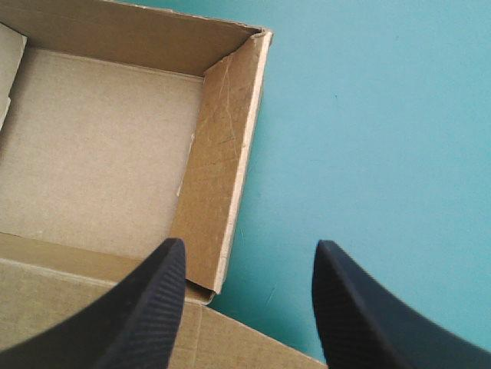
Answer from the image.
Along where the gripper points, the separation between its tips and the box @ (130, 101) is 26.3 centimetres.
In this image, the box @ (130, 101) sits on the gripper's left.
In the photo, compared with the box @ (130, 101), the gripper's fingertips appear lower.
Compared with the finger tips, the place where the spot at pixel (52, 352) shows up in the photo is lower.
